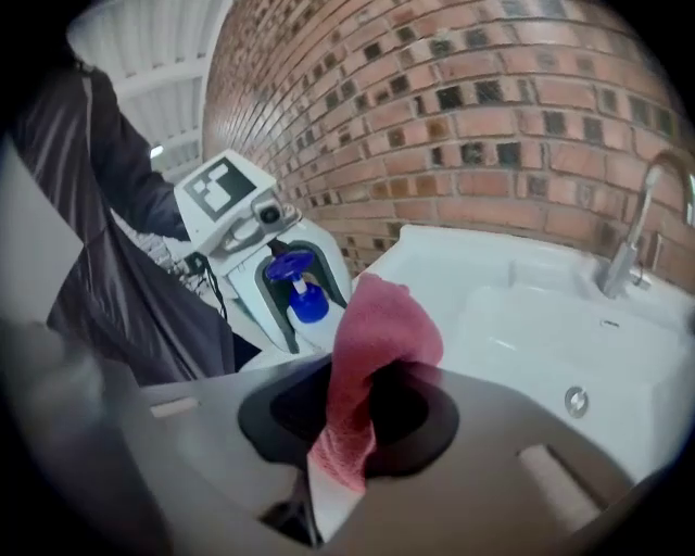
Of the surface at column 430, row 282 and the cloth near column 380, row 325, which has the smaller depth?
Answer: The cloth near column 380, row 325.
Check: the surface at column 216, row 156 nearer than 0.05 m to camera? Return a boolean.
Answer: False
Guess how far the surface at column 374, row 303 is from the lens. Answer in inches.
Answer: 3.7 in.
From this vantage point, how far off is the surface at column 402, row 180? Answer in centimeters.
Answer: 38.4 cm.
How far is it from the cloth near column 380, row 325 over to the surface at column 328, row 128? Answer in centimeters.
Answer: 59.6 cm.
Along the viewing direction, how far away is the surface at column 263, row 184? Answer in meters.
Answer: 0.125 m.
